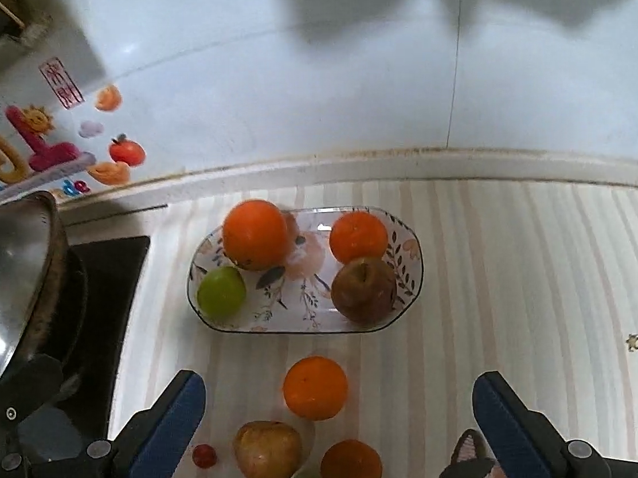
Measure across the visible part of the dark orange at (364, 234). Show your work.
Actual size ≈ 6.4 cm
Edge pixels: (329, 241), (386, 230)
Apparent size = √((386 - 329)² + (241 - 230)²) = 58 px
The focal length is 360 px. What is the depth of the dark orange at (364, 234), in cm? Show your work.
Distance from the camera = focal length · actual size / apparent size = 360 · 6.4 / 58 = 39.7 cm
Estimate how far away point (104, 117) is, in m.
0.365
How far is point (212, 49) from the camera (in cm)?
30.4
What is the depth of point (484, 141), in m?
0.419
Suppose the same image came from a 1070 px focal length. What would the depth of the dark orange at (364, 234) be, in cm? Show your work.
Distance from the camera = focal length · actual size / apparent size = 1070 · 6.4 / 58 = 118.1 cm
